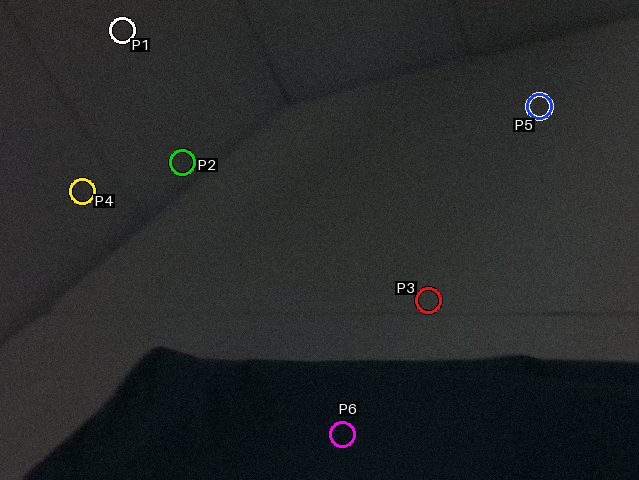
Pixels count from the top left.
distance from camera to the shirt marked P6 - 0.43 metres.
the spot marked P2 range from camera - 1.11 metres.
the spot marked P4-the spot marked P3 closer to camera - The spot marked P3.
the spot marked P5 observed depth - 0.75 metres.
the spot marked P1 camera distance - 1.03 metres.
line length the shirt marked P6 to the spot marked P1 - 0.81 metres.
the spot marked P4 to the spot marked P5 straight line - 0.65 metres.
